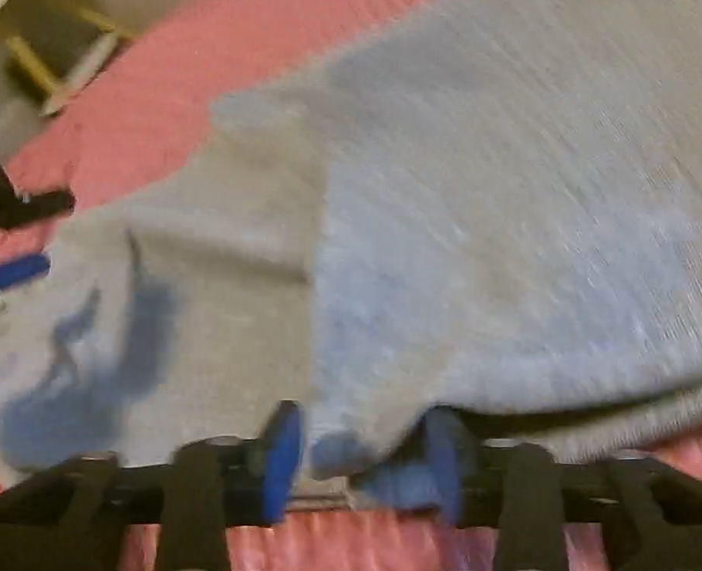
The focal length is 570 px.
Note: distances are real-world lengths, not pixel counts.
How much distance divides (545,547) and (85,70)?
2.298 m

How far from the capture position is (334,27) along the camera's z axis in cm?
41.2

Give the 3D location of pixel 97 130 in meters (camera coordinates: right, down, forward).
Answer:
(-0.284, -0.171, 0.578)

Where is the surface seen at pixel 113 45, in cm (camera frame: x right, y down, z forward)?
(-94.7, -94.0, 198.0)

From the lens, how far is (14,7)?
1.827m

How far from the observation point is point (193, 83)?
1.645 feet

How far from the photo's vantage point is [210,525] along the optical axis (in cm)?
7.0

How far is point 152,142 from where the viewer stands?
0.480m

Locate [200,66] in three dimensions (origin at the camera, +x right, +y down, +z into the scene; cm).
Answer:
(-14.7, -21.1, 51.4)

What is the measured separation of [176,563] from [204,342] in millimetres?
226

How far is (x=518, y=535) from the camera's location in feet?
0.217

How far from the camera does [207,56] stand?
0.519 metres

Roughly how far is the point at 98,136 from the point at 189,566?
0.605 meters

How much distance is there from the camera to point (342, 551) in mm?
195

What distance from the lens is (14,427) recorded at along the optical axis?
0.362 meters
